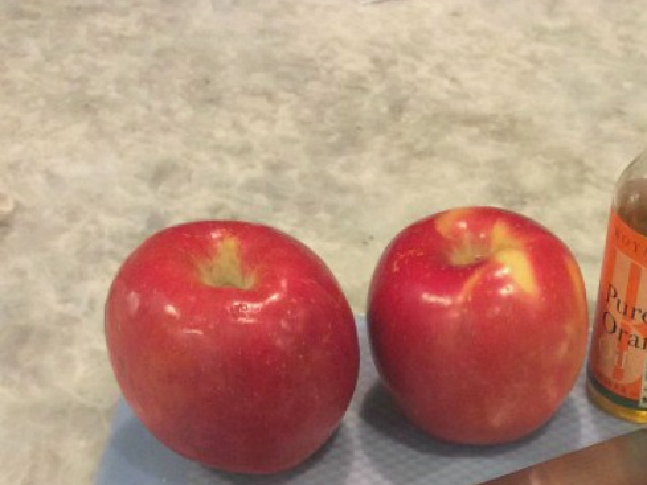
depth at the red apple at (233, 345) = 0.55 meters
Distance (point (179, 196), the red apple at (233, 345)) = 0.23 meters
depth at point (179, 196) = 0.76 meters
point (11, 268) z distance from camera = 0.70 meters
estimated depth of point (344, 229) = 0.75 meters
viewer distance to point (278, 325) = 0.55 meters
distance point (11, 268) to point (278, 325) = 0.20 meters
